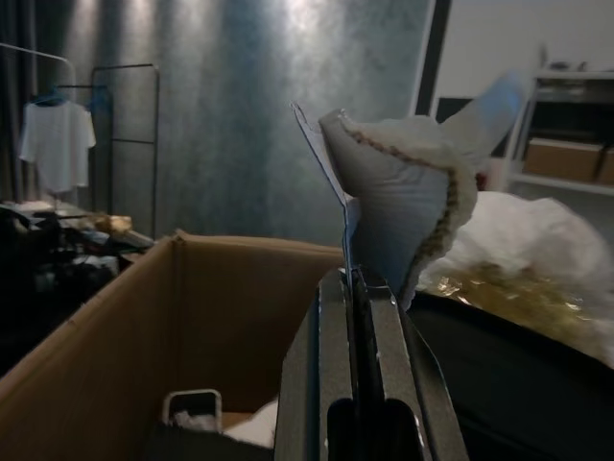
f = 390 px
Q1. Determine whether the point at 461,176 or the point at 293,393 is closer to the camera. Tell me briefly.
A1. The point at 293,393 is closer to the camera.

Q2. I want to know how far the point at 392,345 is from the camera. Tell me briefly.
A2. About 7.2 centimetres.

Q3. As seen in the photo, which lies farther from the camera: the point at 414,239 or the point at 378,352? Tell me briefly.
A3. The point at 414,239 is deeper.

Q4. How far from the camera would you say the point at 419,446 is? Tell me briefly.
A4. 6.3 centimetres or so.

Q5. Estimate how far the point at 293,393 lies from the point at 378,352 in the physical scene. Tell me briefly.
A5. Around 1.6 centimetres.

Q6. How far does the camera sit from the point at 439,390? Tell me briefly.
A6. 6.7 centimetres.

